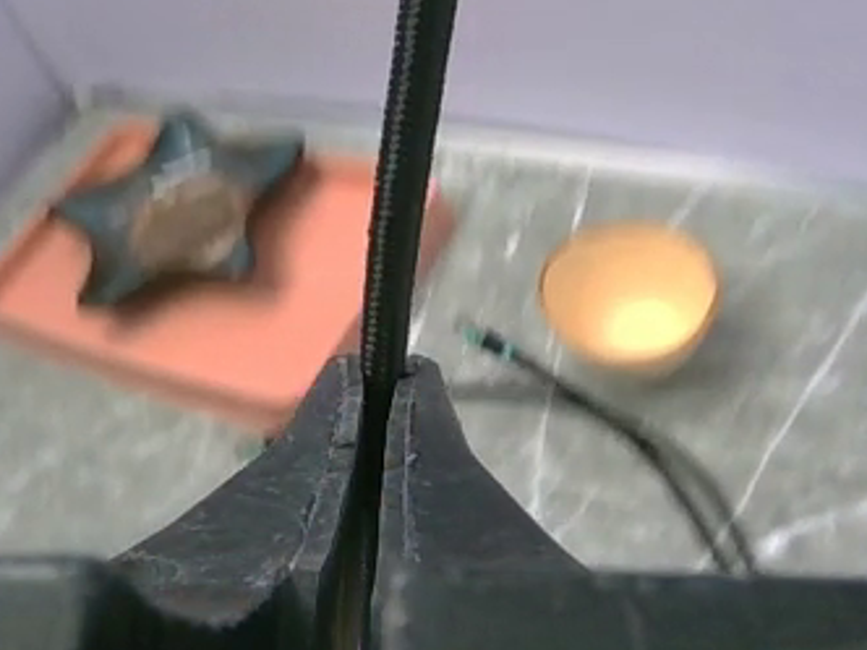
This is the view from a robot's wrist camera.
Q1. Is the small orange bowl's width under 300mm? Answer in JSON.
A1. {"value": true}

